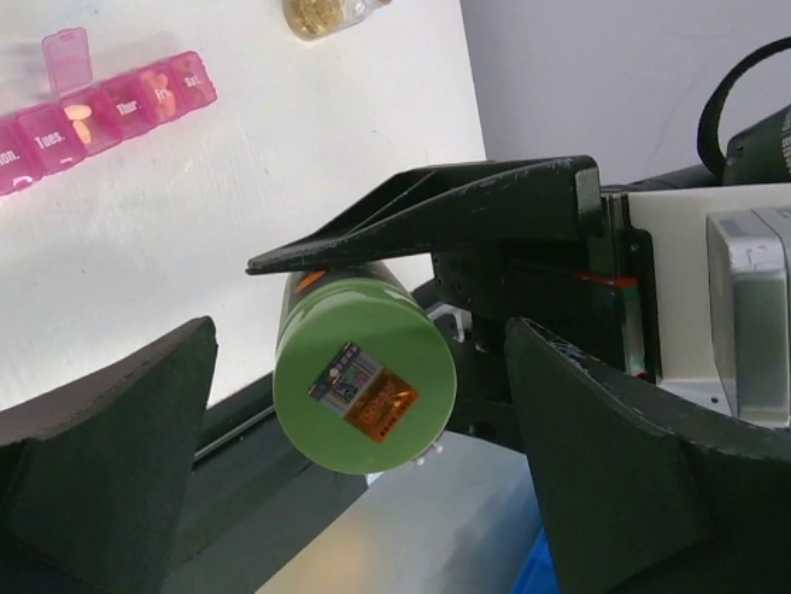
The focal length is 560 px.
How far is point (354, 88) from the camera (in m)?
0.567
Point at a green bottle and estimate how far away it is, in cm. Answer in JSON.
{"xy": [364, 375], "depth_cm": 14.8}
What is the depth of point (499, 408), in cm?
18.6
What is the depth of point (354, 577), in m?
0.560
